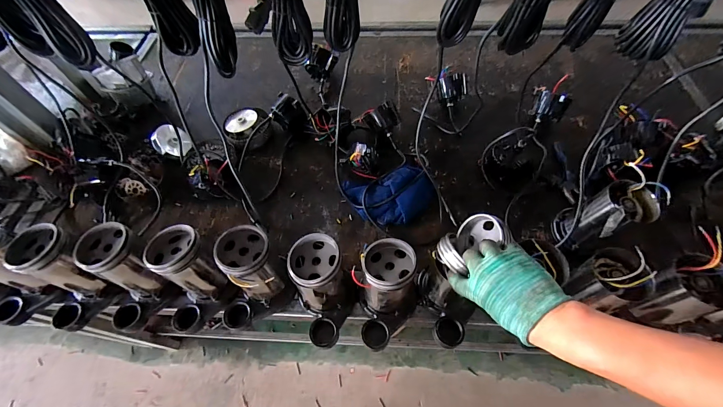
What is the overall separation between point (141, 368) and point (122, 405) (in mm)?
131

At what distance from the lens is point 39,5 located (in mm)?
505

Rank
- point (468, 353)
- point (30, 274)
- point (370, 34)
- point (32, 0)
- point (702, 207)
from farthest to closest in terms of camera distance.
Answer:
point (468, 353) → point (370, 34) → point (702, 207) → point (30, 274) → point (32, 0)

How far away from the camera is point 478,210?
0.770 metres

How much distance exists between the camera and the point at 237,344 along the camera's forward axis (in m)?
1.351

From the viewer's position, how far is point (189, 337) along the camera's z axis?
136.3 centimetres

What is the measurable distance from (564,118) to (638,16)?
0.442m

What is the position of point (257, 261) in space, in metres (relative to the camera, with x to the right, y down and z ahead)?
(-0.177, 0.098, 0.540)

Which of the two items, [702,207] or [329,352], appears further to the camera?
[329,352]

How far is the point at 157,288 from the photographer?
65.6 cm

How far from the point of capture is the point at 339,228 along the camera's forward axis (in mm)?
763

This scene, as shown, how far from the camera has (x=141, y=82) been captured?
3.174 feet

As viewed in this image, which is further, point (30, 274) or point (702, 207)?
point (702, 207)

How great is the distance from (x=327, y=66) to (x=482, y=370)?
4.249 ft

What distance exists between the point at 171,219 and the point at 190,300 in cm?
24.2

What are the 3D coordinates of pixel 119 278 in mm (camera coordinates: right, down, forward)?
(-478, 149, 626)

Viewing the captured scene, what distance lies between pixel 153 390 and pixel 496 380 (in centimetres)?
138.2

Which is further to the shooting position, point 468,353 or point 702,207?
point 468,353

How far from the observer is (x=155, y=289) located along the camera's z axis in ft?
2.146

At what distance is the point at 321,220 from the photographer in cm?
77.2

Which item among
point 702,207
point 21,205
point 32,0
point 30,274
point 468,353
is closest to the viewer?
point 32,0

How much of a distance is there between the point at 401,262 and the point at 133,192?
706 mm

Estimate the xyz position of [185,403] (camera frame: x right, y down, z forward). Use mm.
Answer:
(-704, 799, 1265)
